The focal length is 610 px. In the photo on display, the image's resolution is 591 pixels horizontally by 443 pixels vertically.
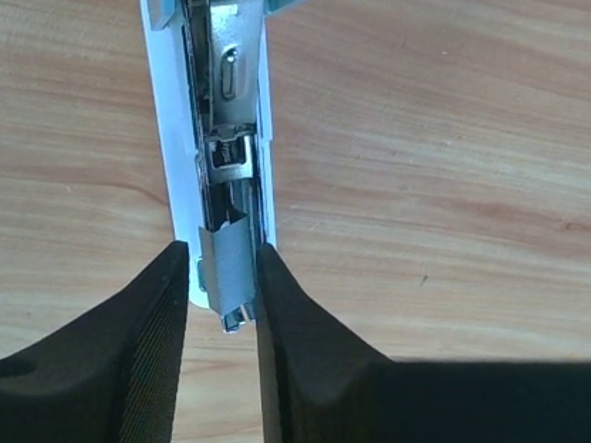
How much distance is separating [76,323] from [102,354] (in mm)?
15

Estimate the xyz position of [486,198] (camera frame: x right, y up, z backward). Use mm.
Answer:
(65, 9, -217)

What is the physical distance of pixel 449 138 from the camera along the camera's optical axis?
0.199 m

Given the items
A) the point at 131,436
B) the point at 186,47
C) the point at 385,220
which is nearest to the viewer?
the point at 131,436

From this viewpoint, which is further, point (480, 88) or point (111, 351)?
point (480, 88)

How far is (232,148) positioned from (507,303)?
0.155 meters

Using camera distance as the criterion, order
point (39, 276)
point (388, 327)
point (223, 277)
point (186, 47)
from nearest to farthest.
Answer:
1. point (186, 47)
2. point (223, 277)
3. point (39, 276)
4. point (388, 327)

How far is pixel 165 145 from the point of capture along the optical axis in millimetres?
156

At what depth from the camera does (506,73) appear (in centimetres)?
19.3

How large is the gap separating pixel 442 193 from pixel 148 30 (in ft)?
0.369

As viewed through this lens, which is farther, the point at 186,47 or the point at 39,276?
the point at 39,276

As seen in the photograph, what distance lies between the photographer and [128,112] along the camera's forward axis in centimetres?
16.1

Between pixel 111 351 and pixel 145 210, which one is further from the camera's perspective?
pixel 145 210

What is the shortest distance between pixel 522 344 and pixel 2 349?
0.199 meters

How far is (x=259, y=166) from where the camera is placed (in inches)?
5.65

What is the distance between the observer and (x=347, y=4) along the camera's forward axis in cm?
16.5

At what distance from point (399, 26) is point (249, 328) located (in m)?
0.110

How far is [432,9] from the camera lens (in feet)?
0.572

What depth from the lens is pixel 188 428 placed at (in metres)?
0.227

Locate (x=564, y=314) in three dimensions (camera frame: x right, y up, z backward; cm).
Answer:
(10.9, -3.7, -26.2)

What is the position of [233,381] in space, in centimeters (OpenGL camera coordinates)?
(-2.3, -5.7, -22.2)

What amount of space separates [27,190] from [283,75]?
3.06 inches

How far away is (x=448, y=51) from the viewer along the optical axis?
18.3cm
